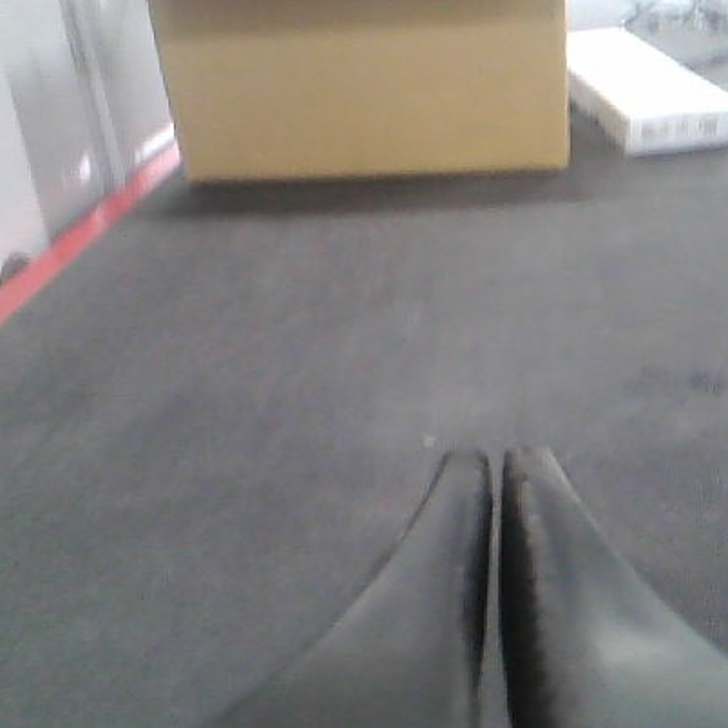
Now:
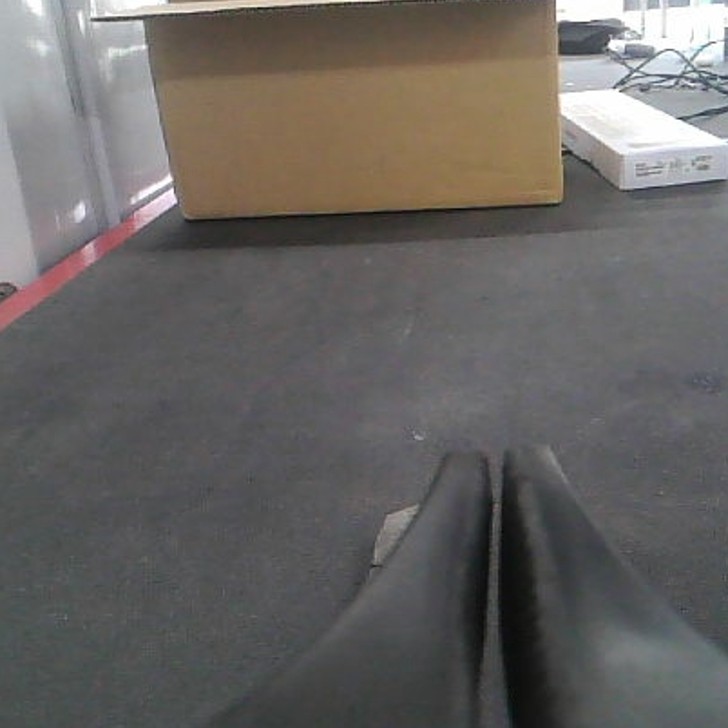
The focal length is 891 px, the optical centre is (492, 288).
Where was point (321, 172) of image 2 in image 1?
[326, 137]
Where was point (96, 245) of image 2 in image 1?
[105, 210]
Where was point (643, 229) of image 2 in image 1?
[649, 200]
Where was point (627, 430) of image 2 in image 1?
[630, 435]
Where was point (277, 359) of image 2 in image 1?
[289, 348]
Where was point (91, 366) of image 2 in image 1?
[106, 354]
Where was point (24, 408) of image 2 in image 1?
[44, 400]
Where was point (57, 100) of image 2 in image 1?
[58, 56]
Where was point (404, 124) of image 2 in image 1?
[409, 89]
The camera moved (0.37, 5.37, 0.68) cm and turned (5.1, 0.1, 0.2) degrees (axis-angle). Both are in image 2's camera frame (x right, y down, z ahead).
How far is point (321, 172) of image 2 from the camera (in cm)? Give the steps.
In image 1: (326, 137)
Lens distortion: small
Without the rotation = (326, 137) rotated by (-5.1, -0.1, -0.2) degrees = (326, 218)
Shift in y = 218 - 172 = 46 px
Pixels from centre = 218 - 288 = -70 px
Depth = (focal length * move down - pixels from centre * move ahead) / shift = (891 * 5.37 - (-70) * 0.68) / 46 = (4784.67 - (-47.6)) / 46 = 4832.27 / 46 = 105.0 cm
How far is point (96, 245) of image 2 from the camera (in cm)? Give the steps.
In image 1: (105, 210)
Lens distortion: small
Without the rotation = (105, 210) rotated by (-5.1, -0.1, -0.2) degrees = (104, 291)
Shift in y = 291 - 245 = 46 px
Pixels from centre = 291 - 288 = 3 px
Depth = (focal length * move down - pixels from centre * move ahead) / shift = (891 * 5.37 - 3 * 0.68) / 46 = (4784.67 - 2.04) / 46 = 4782.63 / 46 = 104.0 cm
